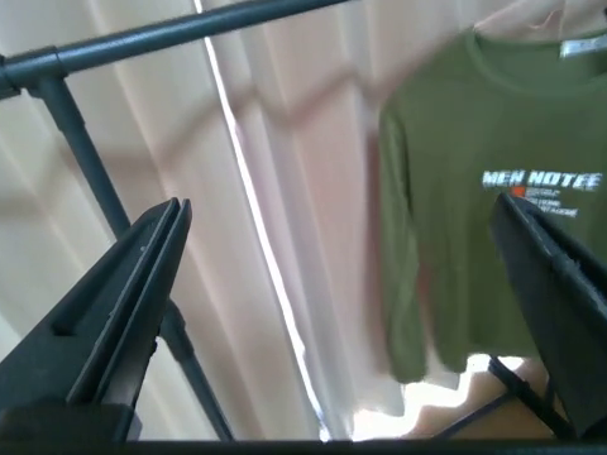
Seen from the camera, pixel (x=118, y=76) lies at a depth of 18.9 inches.
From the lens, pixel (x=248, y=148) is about 23.1 inches away.
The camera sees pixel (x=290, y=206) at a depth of 26.2 inches.
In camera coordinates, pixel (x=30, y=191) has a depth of 20.1 inches.
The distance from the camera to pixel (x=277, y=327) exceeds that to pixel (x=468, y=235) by 7.9 inches.
